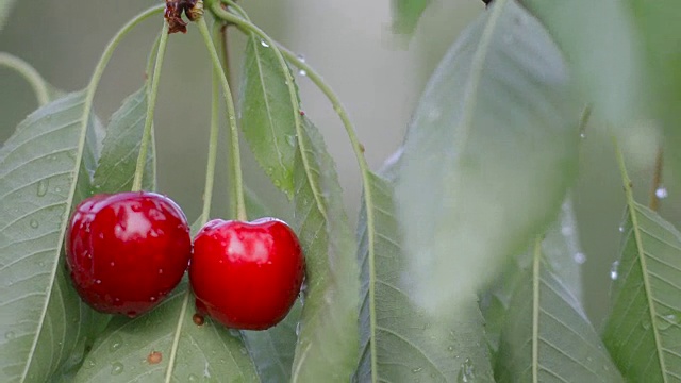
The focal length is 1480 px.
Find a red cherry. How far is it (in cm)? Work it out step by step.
Pixel: (127, 250)
Edge pixels: (78, 293), (179, 206)
Apparent size = sqrt((179 - 78)^2 + (293 - 206)^2) = 133 px
Actual size ≈ 2.5 cm
Distance from the camera = focal length * actual size / apparent size = 1480 * 2.5 / 133 = 27.8 cm
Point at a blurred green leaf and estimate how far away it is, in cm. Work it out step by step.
Pixel: (267, 113)
Edge pixels: (252, 34), (288, 196)
Apparent size = sqrt((288 - 252)^2 + (196 - 34)^2) = 166 px
Actual size ≈ 3.6 cm
Distance from the camera = focal length * actual size / apparent size = 1480 * 3.6 / 166 = 32.1 cm
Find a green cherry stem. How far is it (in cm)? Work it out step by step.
Pixel: (231, 117)
Edge pixels: (203, 17), (246, 219)
Apparent size = sqrt((246 - 203)^2 + (219 - 17)^2) = 207 px
Actual size ≈ 4.1 cm
Distance from the camera = focal length * actual size / apparent size = 1480 * 4.1 / 207 = 29.3 cm
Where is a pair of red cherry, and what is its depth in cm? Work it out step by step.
Pixel: (164, 249)
Edge pixels: (66, 240), (302, 279)
Apparent size = sqrt((302 - 66)^2 + (279 - 240)^2) = 239 px
Actual size ≈ 4.5 cm
Distance from the camera = focal length * actual size / apparent size = 1480 * 4.5 / 239 = 27.9 cm
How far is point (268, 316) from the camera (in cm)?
28.0
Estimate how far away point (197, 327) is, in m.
0.284
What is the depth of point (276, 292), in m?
0.280
